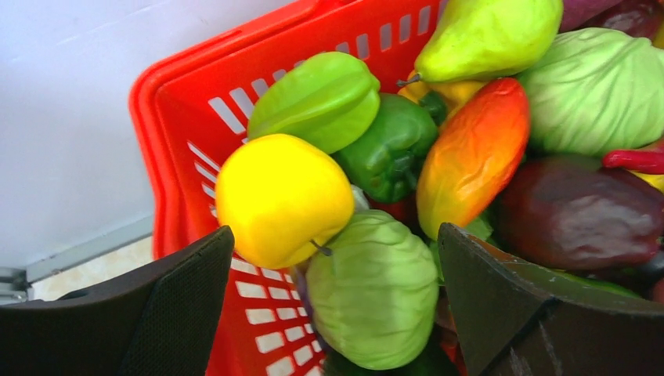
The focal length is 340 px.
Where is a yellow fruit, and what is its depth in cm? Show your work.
Pixel: (282, 200)
Endpoints: (237, 149), (320, 248)
Size in pixels = √((320 − 237)² + (248 − 149)²) = 129 px
Physical size ≈ 7.2 cm
Distance from the camera = focal length × physical size ÷ size in pixels = 340 × 7.2 ÷ 129 = 19.0 cm
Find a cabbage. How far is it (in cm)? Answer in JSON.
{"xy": [372, 290], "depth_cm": 18.5}
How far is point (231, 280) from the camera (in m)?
0.175
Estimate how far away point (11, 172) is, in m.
0.293
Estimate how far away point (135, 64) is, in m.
0.250
